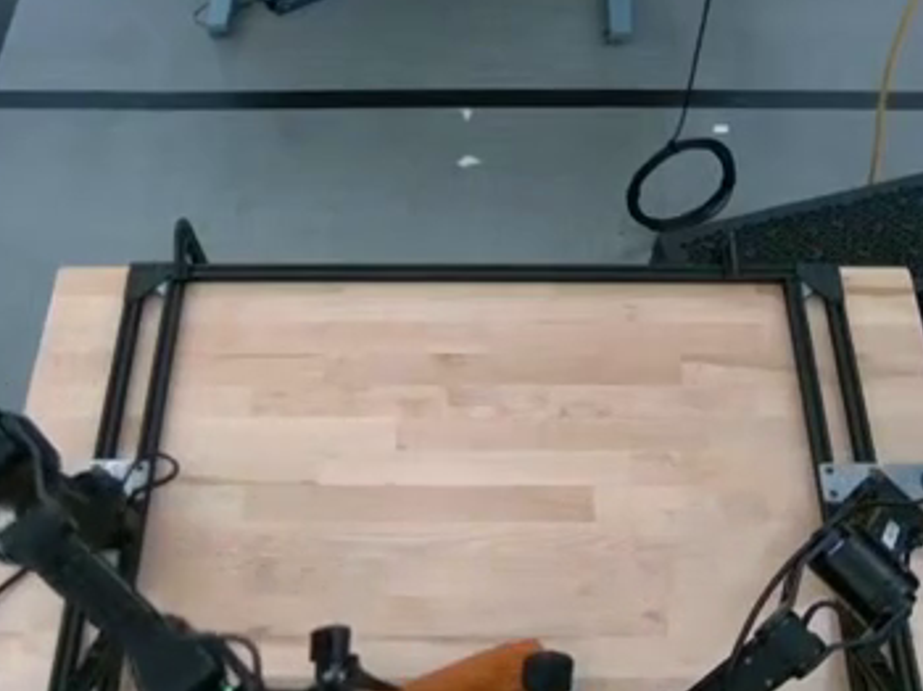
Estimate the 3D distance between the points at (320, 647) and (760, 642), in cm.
42.1
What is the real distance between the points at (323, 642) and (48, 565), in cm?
28.5
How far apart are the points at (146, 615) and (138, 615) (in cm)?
0.6
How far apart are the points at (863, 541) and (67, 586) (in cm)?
64.1
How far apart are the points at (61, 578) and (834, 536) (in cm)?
62.5
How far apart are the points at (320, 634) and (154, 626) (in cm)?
19.1
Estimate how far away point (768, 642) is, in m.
0.675
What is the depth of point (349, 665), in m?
0.845
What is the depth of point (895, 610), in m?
0.672
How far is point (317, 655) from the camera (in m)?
0.842
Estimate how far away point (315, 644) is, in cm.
85.2
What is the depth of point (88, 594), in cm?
67.1
